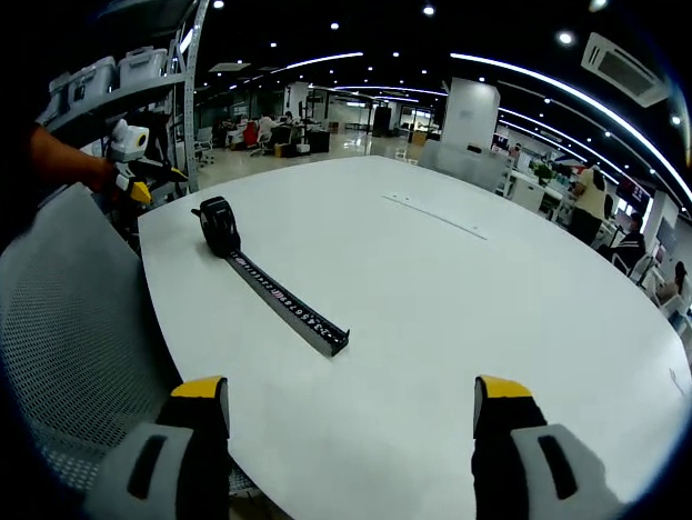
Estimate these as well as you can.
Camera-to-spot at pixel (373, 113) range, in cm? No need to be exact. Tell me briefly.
Around 518 centimeters.
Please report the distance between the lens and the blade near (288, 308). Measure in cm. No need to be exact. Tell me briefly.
I'd estimate 26 centimeters.
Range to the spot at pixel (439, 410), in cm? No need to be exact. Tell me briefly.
Close to 17 centimeters.
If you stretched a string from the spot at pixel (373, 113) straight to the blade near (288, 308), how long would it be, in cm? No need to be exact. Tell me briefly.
Approximately 628 centimeters.
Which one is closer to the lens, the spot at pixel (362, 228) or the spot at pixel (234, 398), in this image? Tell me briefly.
The spot at pixel (234, 398), I think.
